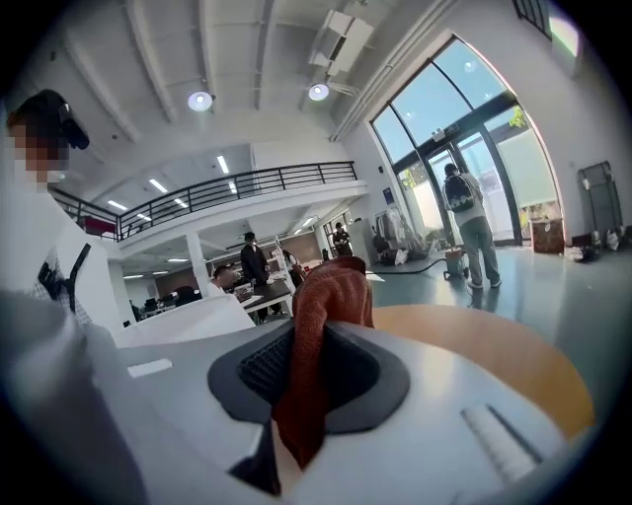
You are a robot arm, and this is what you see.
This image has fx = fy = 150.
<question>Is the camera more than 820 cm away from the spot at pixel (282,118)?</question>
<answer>no</answer>
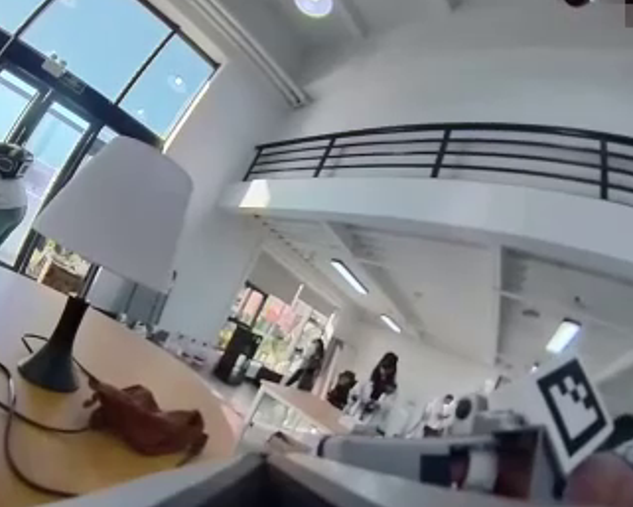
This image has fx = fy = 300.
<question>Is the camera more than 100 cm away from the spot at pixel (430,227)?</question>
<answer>yes</answer>
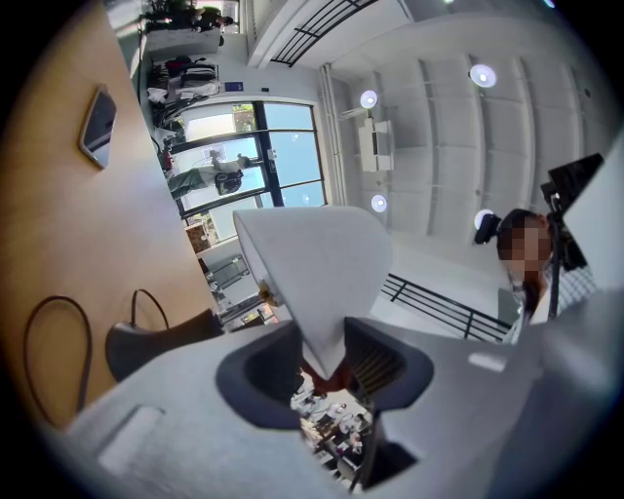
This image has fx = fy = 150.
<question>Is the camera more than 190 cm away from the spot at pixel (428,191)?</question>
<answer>yes</answer>
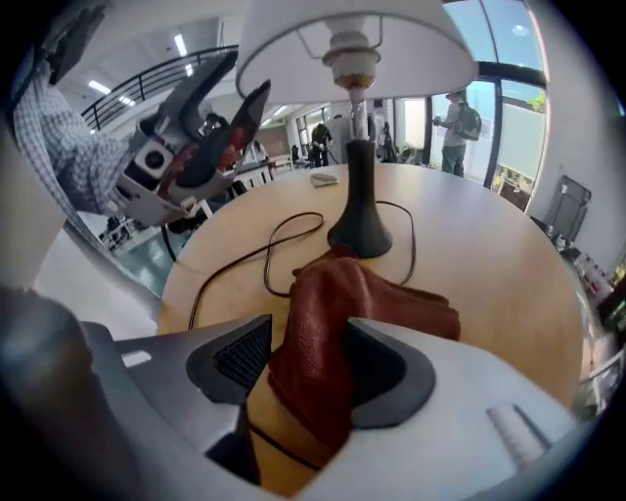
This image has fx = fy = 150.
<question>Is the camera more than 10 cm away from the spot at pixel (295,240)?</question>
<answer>yes</answer>
